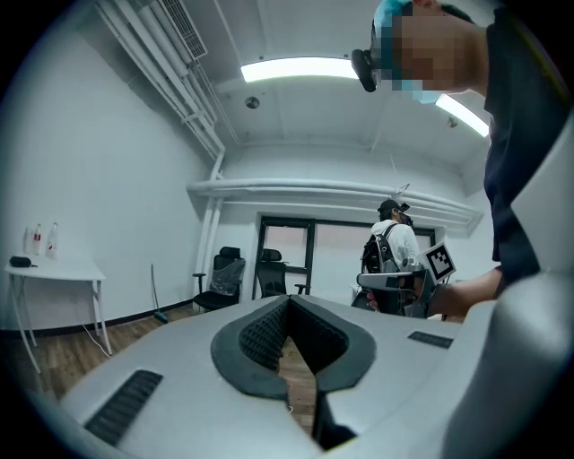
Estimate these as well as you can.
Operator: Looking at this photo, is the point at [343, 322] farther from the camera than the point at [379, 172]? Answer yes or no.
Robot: no
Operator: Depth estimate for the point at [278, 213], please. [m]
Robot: Maybe 2.31 m.
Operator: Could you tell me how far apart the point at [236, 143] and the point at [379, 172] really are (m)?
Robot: I'd say 2.82 m.
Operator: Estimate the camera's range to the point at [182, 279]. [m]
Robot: 1.92 m or so.
